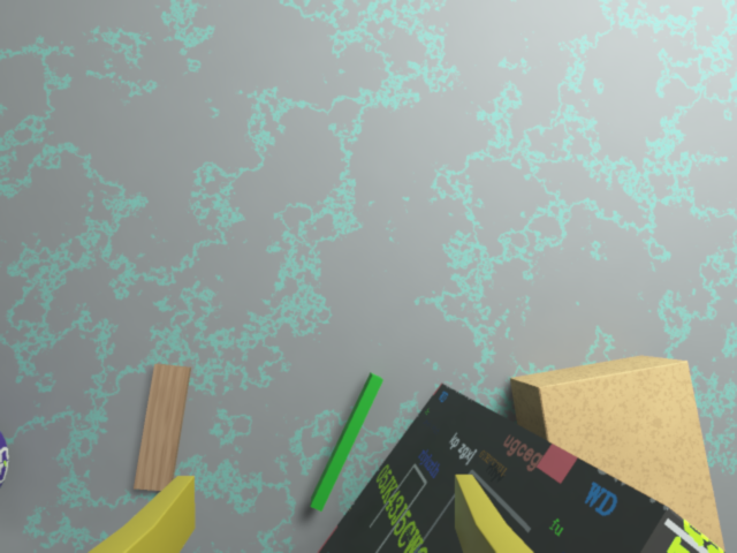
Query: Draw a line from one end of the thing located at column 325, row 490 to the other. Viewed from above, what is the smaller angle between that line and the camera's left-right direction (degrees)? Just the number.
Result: 64
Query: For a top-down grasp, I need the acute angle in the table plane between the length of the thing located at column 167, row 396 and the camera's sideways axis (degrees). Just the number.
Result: 83
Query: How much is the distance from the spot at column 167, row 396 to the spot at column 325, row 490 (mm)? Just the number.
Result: 131
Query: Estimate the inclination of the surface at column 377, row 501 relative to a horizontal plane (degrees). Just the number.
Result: 90
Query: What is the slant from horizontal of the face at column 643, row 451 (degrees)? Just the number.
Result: 0
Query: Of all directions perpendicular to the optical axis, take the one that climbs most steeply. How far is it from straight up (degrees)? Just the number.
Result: 82
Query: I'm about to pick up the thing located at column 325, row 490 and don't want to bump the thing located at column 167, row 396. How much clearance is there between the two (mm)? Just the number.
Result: 99
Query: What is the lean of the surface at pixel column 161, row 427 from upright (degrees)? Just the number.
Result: 90
